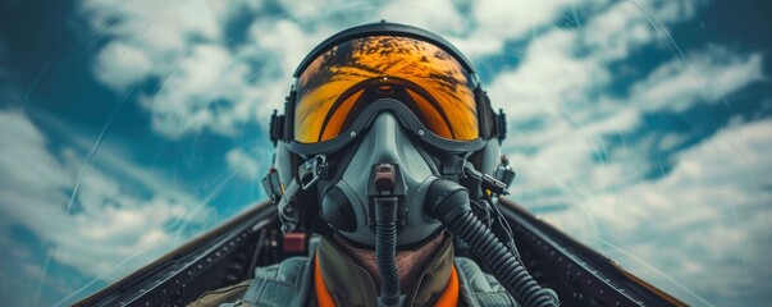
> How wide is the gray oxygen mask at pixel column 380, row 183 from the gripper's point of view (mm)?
Best guess: 121 mm.
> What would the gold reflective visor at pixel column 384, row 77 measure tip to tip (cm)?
That's around 23 cm.
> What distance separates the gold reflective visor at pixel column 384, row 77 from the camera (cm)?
The camera is 59 cm from the gold reflective visor at pixel column 384, row 77.
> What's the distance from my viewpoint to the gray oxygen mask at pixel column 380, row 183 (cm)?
Depth: 48 cm.
